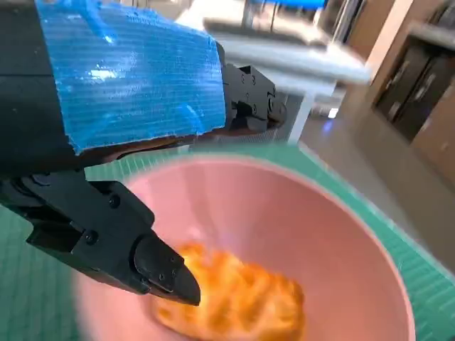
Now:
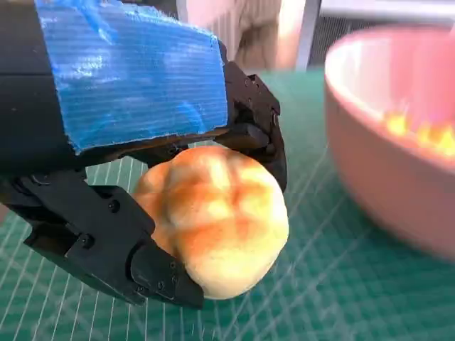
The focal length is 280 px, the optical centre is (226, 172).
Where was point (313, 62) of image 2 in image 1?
hidden
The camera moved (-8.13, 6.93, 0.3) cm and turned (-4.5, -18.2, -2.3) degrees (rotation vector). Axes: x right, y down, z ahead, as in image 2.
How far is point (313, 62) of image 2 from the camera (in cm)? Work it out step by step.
Match in image 1: hidden, so can't triangulate
Depth by eye ≈ 99.0 cm
